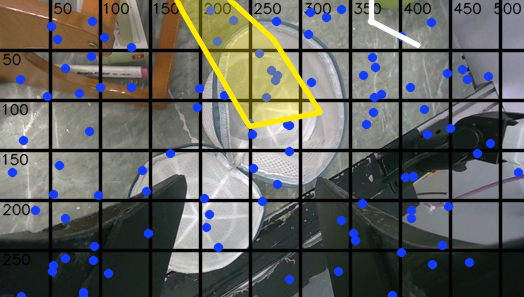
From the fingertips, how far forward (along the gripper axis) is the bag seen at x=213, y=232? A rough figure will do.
4 centimeters in the pointing direction.
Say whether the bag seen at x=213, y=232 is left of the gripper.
Yes.
